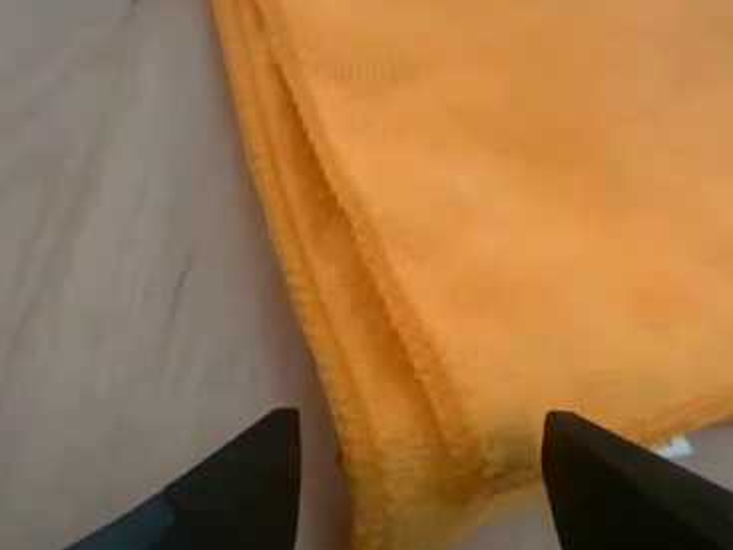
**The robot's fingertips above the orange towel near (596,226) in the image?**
no

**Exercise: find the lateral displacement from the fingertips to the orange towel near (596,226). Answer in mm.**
44 millimeters right

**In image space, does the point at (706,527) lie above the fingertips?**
no

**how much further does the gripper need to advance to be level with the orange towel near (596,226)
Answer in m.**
0.049 meters

